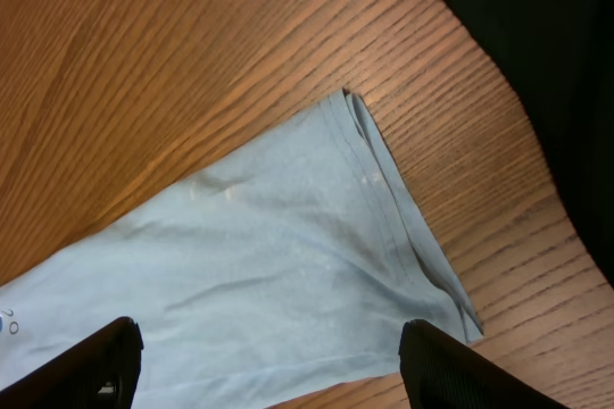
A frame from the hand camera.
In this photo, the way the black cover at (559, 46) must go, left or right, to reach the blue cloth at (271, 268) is left.
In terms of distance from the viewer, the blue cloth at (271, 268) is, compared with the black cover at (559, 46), farther.
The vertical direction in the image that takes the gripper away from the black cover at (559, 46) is down.
